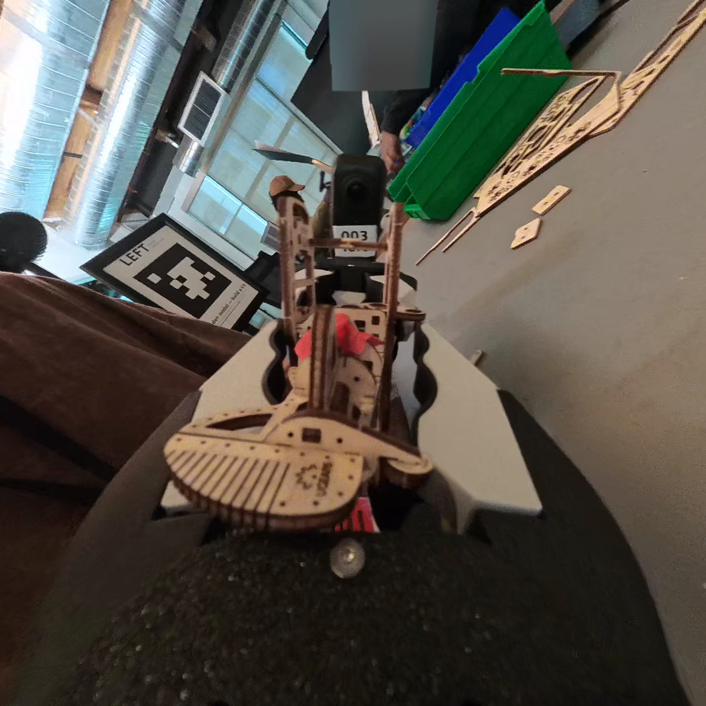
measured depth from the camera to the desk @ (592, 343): 0.18 meters
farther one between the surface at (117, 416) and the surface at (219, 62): the surface at (219, 62)
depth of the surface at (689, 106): 0.22 meters
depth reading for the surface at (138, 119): 2.79 meters
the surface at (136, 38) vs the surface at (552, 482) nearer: the surface at (552, 482)
